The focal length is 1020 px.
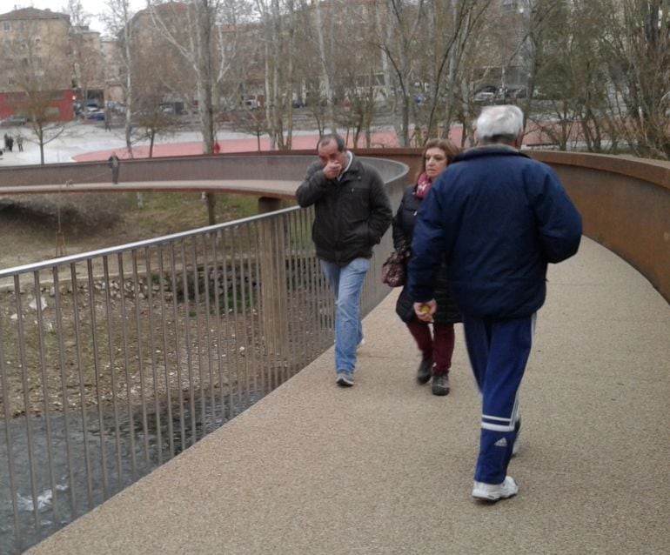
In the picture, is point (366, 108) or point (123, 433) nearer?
point (123, 433)

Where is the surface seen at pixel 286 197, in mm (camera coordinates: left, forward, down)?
(1173, 24766, -1933)

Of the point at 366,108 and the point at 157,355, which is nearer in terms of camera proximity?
the point at 157,355

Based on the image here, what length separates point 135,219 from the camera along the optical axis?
140 ft

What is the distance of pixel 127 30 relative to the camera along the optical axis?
177 ft

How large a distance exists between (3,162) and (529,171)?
62618 millimetres

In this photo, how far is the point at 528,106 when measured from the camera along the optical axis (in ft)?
97.8

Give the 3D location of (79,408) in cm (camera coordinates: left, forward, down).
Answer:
(121, 484, 62)

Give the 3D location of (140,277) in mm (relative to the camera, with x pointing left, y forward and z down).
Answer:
(1034, 5422, -2)

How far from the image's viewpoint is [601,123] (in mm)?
30188

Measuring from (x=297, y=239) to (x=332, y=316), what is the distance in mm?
1101

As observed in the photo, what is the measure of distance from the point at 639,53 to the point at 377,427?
13820 millimetres

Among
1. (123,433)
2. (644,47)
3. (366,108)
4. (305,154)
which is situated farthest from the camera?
(366,108)

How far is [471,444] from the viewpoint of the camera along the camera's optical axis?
5.68m

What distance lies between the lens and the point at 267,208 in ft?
91.7

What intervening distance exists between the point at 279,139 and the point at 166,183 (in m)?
12.7

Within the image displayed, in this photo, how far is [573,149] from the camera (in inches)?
1329

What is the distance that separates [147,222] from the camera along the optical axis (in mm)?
42094

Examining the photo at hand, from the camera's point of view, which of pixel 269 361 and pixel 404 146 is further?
pixel 404 146

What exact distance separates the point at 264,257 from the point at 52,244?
3370cm

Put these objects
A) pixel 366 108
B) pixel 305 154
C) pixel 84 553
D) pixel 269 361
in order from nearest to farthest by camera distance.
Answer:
pixel 84 553
pixel 269 361
pixel 305 154
pixel 366 108

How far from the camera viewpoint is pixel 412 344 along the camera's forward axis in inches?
333

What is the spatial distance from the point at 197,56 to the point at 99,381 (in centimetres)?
4443
